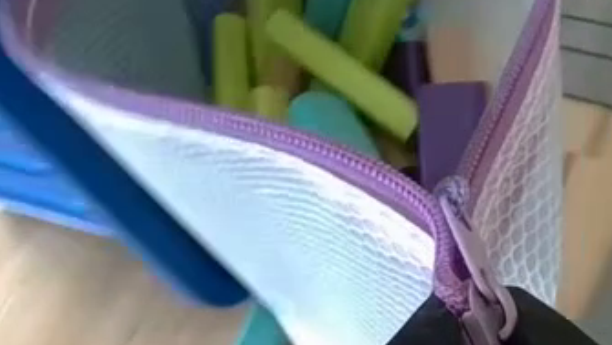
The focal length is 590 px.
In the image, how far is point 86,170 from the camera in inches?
9.55

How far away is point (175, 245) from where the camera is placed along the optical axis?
0.278 metres

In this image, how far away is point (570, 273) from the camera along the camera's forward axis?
30.3 centimetres

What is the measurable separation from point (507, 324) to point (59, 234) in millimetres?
353

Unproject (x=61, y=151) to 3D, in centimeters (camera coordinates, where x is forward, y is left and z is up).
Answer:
(23.5, 8.7, 0.7)

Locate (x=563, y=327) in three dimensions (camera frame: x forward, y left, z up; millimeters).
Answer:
(80, -37, -22)

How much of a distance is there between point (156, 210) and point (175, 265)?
3.0cm

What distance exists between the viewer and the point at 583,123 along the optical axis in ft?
1.173

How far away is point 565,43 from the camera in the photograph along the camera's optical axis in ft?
1.305

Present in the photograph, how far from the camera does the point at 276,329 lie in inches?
12.51

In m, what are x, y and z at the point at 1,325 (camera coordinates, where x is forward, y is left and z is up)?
(0.359, 0.168, -0.087)

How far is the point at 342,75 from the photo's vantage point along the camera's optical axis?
21.3cm

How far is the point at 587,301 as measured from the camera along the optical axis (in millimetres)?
291

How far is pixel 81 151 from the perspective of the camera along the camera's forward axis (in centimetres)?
23.9
